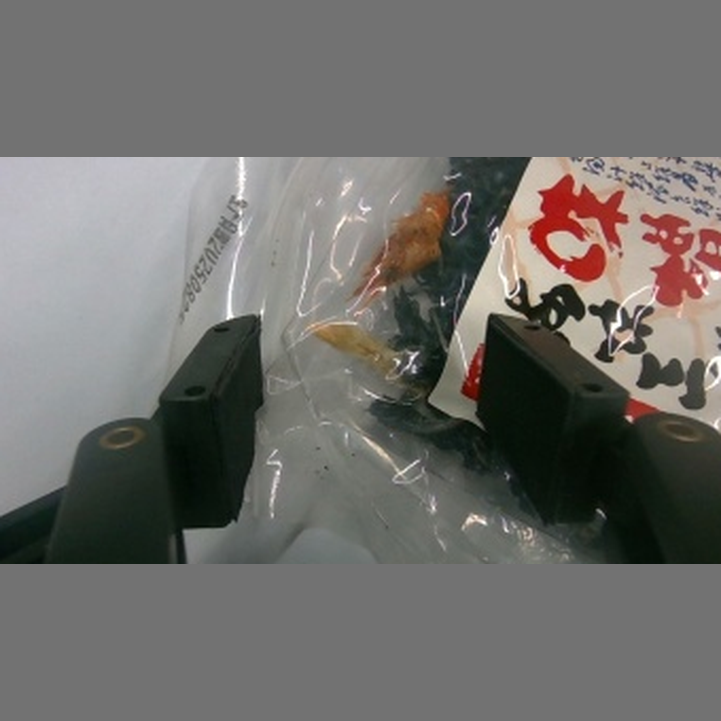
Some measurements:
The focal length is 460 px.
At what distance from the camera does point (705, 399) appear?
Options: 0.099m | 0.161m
0.099m
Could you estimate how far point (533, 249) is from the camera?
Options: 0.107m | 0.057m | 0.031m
0.107m
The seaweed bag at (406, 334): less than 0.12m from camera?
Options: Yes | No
Yes
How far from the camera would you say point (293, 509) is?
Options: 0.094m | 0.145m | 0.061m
0.094m
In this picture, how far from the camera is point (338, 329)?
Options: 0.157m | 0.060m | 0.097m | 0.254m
0.097m
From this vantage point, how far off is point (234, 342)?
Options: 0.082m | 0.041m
0.082m
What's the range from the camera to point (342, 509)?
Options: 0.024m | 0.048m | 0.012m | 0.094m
0.094m
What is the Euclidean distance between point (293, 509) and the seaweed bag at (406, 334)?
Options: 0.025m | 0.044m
0.044m
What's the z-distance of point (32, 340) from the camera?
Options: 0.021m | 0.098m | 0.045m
0.098m
